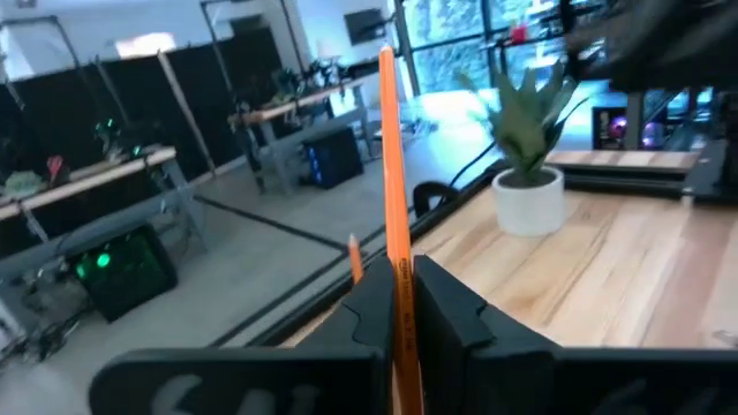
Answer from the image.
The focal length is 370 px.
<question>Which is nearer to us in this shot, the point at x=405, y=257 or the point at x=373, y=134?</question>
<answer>the point at x=405, y=257</answer>
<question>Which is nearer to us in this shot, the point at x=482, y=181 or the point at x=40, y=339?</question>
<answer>the point at x=482, y=181</answer>
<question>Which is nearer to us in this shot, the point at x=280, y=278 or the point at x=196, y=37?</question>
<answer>the point at x=280, y=278</answer>
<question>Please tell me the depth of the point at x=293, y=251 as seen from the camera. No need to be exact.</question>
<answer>255 cm</answer>
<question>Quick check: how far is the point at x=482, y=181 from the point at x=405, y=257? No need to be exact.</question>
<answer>66 cm</answer>
